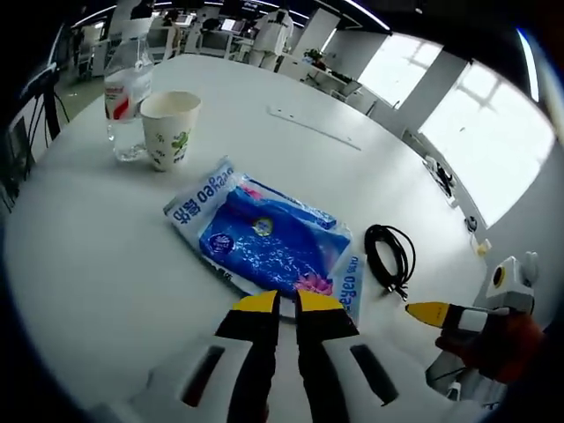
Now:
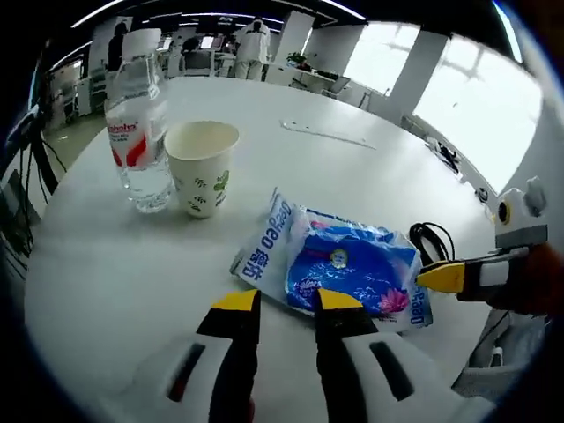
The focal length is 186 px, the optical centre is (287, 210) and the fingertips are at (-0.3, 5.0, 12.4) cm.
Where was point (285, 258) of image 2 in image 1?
[212, 213]
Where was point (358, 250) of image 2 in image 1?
[285, 224]
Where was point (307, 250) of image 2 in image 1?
[231, 209]
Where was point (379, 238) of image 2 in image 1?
[322, 223]
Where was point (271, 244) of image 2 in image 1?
[205, 199]
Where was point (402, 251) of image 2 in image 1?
[336, 238]
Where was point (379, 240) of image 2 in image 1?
[320, 224]
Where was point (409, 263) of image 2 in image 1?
[340, 251]
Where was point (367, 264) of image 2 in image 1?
[292, 240]
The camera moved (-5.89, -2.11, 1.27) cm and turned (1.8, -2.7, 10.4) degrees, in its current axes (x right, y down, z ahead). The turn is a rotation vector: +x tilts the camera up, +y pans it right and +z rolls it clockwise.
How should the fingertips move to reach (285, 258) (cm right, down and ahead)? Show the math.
Match in image 1: (212, 213)
Lens distortion: small
Without the rotation = (212, 213) rotated by (-1.8, 2.7, -10.4) degrees = (224, 231)
Shift in x = 224 - 285 = -61 px
Pixels from centre = 224 - 287 = -63 px
Depth = (focal length * move right - pixels from centre * move ahead) / shift = (186 * (-5.89) - (-63) * 1.27) / (-61) = (-1095.54 - (-80.01)) / (-61) = -1015.53 / (-61) = 16.6 cm
Right of the camera: about -0.2 cm
Down from the camera: about 4.5 cm
Offset = (right, down, depth) - fingertips = (-0.2, 4.5, 16.6) - (-0.3, 5.0, 12.4) = (0.1, -0.5, 4.2) cm
Between the fingers? no
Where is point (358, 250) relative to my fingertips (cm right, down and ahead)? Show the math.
Match in image 1: (285, 224)
Lens distortion: too large to triangulate
Depth by eye: about 16.8 cm
Right of the camera: about 6.8 cm
Down from the camera: about 3.9 cm
Offset = (right, down, depth) - fingertips = (6.8, 3.9, 16.8) - (-0.3, 5.0, 12.4) = (7.1, -1.1, 4.4) cm
Between the fingers? no
